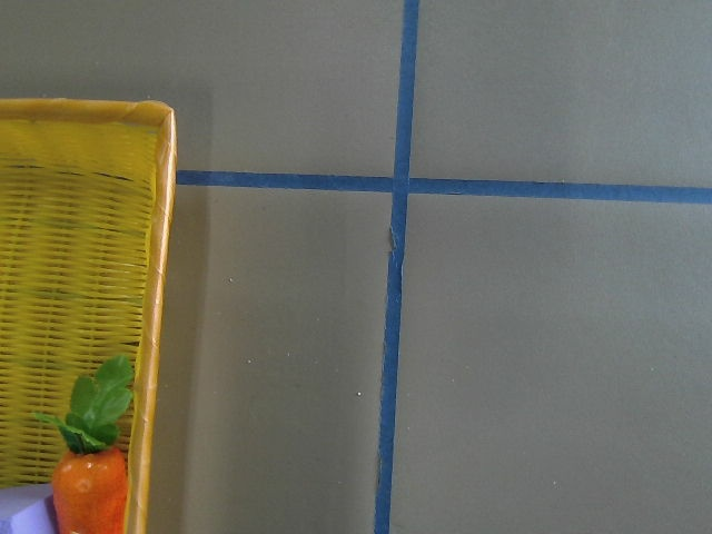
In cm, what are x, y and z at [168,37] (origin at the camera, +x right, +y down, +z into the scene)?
(-13.3, -16.1, 36.2)

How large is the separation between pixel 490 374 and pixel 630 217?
136mm

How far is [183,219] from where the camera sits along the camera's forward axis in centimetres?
35.7

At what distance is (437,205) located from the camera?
13.51 inches

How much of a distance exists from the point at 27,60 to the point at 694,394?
1.681 ft

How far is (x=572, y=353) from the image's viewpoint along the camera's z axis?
0.33m

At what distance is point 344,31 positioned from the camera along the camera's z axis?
0.35 m

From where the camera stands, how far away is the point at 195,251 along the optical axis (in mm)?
355

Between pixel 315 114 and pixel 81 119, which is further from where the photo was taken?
pixel 315 114

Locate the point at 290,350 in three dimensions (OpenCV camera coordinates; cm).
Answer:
(-4.5, 5.8, 34.9)

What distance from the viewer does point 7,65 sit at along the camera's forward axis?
37.4cm

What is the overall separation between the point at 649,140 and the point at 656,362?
0.14 m

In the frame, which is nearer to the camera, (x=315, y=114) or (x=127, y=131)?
(x=127, y=131)

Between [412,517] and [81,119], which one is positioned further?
[412,517]

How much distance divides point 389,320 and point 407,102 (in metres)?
0.15

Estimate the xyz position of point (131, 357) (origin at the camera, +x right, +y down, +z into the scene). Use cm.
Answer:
(-15.4, 6.3, 35.2)

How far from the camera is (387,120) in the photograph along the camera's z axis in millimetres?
347

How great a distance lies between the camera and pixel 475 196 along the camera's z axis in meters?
0.34

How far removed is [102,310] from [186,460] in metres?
0.12

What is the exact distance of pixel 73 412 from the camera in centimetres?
33.0
